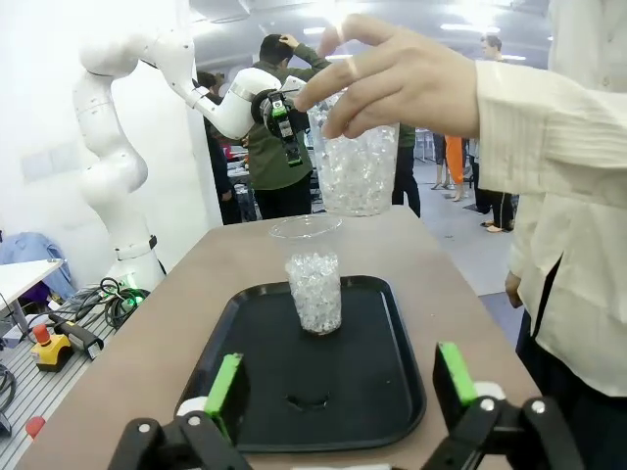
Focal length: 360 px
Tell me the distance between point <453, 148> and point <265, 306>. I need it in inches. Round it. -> 166 in
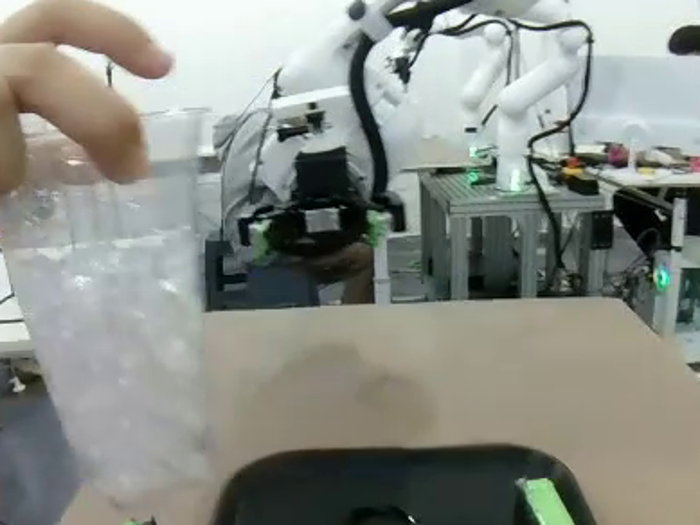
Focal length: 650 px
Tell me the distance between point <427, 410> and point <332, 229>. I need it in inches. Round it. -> 8 in
